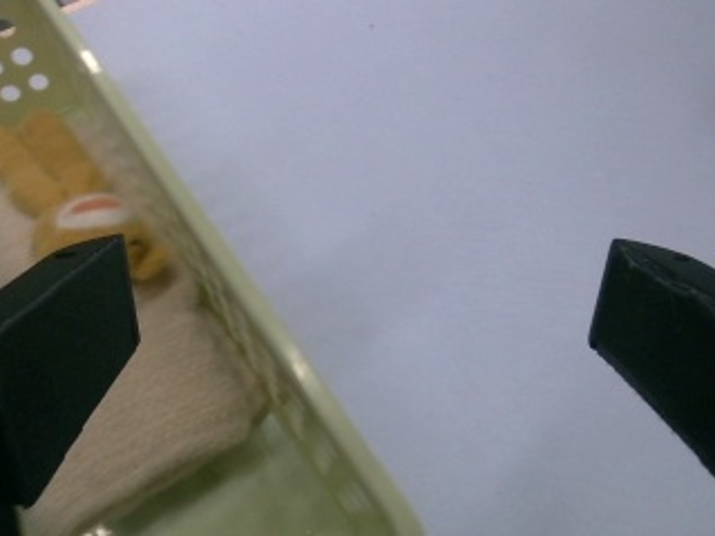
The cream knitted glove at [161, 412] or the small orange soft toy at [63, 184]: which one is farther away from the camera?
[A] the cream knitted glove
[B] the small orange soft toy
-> B
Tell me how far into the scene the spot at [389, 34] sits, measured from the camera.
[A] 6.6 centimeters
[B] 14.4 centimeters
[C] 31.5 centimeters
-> C
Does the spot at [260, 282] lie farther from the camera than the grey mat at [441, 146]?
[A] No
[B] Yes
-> A
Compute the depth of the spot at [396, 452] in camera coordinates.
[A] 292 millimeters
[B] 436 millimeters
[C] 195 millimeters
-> C
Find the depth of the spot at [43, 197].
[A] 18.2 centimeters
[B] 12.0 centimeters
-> A
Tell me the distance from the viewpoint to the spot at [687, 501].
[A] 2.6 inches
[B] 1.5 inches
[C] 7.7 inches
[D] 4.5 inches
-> C
